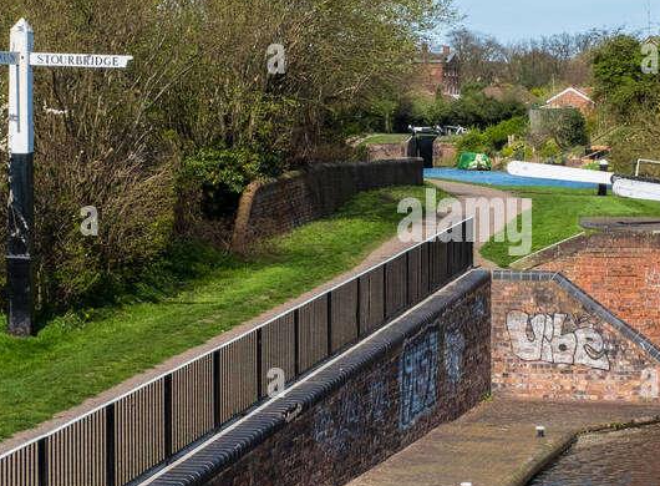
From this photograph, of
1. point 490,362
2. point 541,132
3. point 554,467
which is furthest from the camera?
point 541,132

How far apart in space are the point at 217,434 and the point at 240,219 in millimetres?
14258

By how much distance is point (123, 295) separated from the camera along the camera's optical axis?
75.2 ft

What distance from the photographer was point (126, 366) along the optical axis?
18298mm

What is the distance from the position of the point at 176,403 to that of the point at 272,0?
18536 millimetres

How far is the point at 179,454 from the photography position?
14.1 m

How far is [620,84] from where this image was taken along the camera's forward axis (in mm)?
62463

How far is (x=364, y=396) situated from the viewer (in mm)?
18166

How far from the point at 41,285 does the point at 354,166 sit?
16.3m

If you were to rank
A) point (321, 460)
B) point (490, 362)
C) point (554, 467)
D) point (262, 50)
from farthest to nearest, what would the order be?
point (262, 50)
point (490, 362)
point (554, 467)
point (321, 460)

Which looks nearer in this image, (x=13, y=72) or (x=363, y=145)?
(x=13, y=72)

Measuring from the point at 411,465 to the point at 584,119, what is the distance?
52.7 m

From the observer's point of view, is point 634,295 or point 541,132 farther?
point 541,132

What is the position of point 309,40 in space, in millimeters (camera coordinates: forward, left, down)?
(32706, 454, -4672)

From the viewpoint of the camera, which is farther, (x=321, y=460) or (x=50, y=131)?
(x=50, y=131)

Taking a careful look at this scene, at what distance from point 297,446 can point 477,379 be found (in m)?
8.52

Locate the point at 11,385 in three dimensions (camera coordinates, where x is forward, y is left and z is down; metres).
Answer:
(17.46, 3.85, 1.74)

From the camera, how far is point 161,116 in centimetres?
2939

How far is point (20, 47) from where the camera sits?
18795 mm

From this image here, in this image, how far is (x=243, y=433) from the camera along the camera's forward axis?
48.0ft

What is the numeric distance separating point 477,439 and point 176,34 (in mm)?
10875

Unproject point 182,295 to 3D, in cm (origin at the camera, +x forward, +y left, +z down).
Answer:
(2370, 244, 89)

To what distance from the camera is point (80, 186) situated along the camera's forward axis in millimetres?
22461
